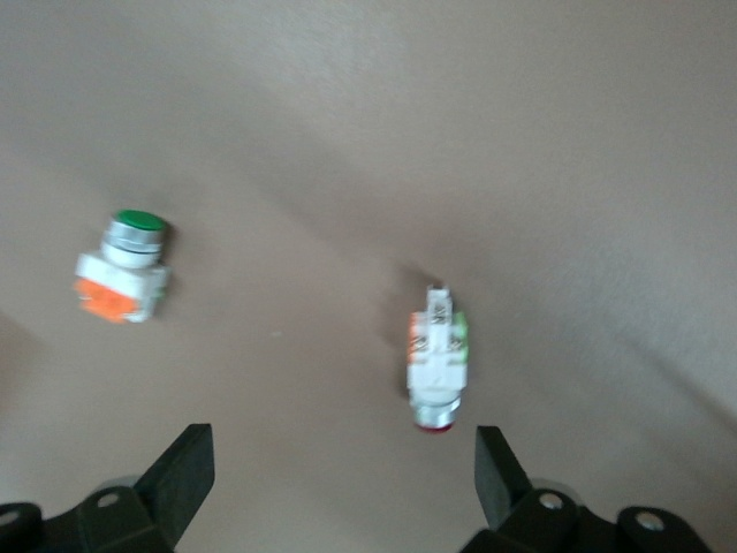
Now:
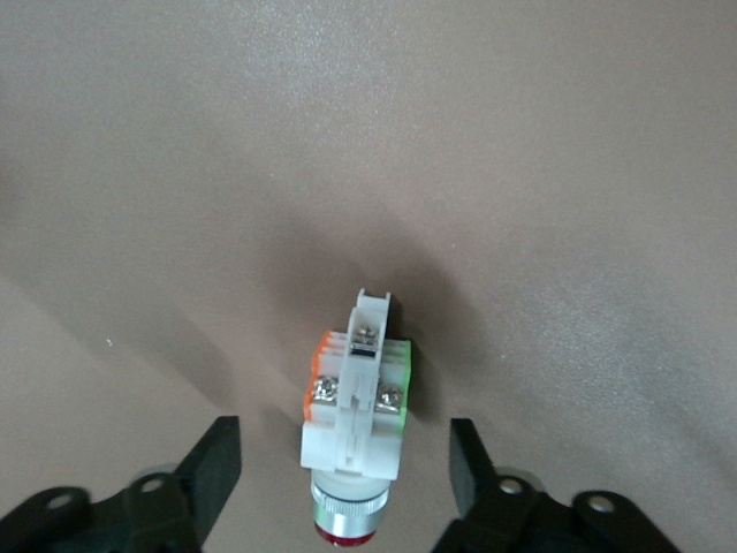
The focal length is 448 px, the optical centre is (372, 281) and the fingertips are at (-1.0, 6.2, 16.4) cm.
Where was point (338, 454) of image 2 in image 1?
[429, 378]
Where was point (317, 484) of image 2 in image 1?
[417, 399]
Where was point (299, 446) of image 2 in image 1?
[406, 376]
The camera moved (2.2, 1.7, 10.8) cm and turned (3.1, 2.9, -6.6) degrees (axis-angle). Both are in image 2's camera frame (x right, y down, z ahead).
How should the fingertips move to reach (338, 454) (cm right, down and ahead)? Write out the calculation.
Same point in image 1: (429, 378)
Lens distortion: small
Corrected for the turn = (429, 378) rotated by (-3.1, -2.9, 6.6) degrees = (394, 408)
Parallax in x = 394 − 338 = 56 px
Pixels from centre = 394 − 372 = 22 px
Depth = (focal length × move right − pixels from centre × move ahead) / parallax = (448 × 2.2 − 22 × 10.8) / 56 = (985.6 − 237.6) / 56 = 748 / 56 = 13.4 cm
Right of the camera = (x − centre x) × depth / focal length = (338 − 372) × 13.4 / 448 = -1.0 cm
Down from the camera = (y − centre y) × depth / focal length = (454 − 281) × 13.4 / 448 = 5.2 cm
Offset = (right, down, depth) − fingertips = (-1.0, 5.2, 13.4) − (-1.0, 6.2, 16.4) = (0.0, -1.0, -3.0) cm
Between the fingers? maybe
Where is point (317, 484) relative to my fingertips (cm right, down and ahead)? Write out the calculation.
Same point in image 1: (417, 399)
Lens distortion: small
Corrected for the turn = (417, 399) rotated by (-3.1, -2.9, 6.6) degrees = (379, 428)
Parallax in x = 379 − 317 = 62 px
Pixels from centre = 379 − 372 = 7 px
Depth = (focal length × move right − pixels from centre × move ahead) / parallax = (448 × 2.2 − 7 × 10.8) / 62 = (985.6 − 75.6) / 62 = 910 / 62 = 14.7 cm
Right of the camera = (x − centre x) × depth / focal length = (317 − 372) × 14.7 / 448 = -1.8 cm
Down from the camera = (y − centre y) × depth / focal length = (484 − 281) × 14.7 / 448 = 6.7 cm
Offset = (right, down, depth) − fingertips = (-1.8, 6.7, 14.7) − (-1.0, 6.2, 16.4) = (-0.8, 0.5, -1.7) cm
Between the fingers? yes
